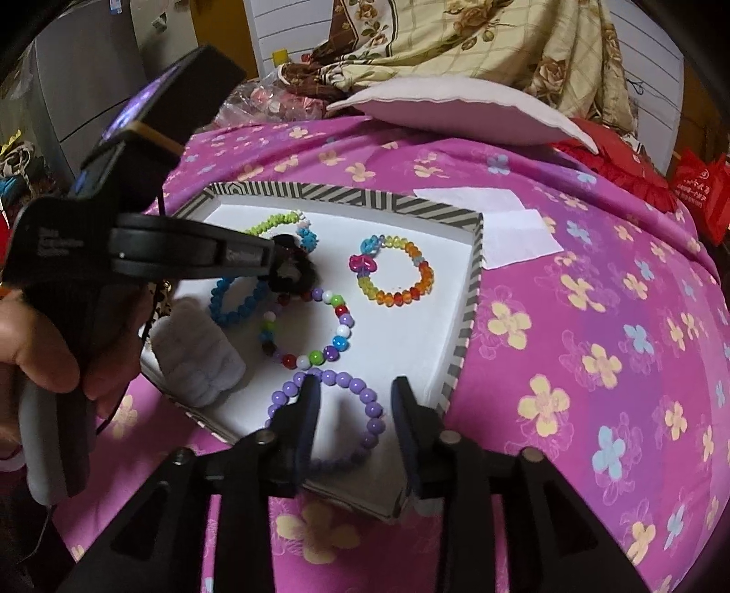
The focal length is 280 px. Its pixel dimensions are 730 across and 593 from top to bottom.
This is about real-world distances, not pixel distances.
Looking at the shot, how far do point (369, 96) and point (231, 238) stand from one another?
388mm

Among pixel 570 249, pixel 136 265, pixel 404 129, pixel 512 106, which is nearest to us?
pixel 136 265

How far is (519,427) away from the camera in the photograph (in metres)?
0.138

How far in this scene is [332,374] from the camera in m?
0.169

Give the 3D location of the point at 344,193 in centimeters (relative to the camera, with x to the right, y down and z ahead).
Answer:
(-0.7, -11.3, 24.9)

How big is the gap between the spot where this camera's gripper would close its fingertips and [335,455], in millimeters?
48

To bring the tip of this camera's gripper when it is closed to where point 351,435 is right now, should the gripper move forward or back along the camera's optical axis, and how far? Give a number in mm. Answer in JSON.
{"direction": "forward", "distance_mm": 21}

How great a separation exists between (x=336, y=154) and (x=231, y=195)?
0.570 feet

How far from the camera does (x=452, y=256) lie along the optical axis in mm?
224

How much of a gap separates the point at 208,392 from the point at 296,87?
0.879 meters

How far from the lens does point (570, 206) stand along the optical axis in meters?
0.273

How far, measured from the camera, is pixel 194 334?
0.150m

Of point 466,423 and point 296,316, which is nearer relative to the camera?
point 466,423

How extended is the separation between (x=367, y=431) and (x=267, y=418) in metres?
0.062

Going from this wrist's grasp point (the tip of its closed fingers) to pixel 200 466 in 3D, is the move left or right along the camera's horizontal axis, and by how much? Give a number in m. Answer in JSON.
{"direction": "left", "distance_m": 0.046}

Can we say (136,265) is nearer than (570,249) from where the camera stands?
Yes

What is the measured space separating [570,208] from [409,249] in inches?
10.32

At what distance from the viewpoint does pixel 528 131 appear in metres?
0.299

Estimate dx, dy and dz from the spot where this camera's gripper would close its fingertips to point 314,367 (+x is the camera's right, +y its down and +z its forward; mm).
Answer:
(-26, -1, 47)

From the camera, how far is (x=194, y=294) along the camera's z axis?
0.767 feet

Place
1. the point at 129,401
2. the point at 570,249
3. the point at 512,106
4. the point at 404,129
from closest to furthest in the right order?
the point at 129,401, the point at 570,249, the point at 512,106, the point at 404,129

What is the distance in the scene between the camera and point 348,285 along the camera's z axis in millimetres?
217

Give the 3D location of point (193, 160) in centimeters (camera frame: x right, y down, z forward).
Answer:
(-37.6, -36.0, 51.3)

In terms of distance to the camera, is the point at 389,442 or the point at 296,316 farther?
the point at 296,316

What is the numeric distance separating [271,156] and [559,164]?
0.487 metres

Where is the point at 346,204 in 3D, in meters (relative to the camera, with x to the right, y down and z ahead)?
(-0.006, -0.105, 0.259)

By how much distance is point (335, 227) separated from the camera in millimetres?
264
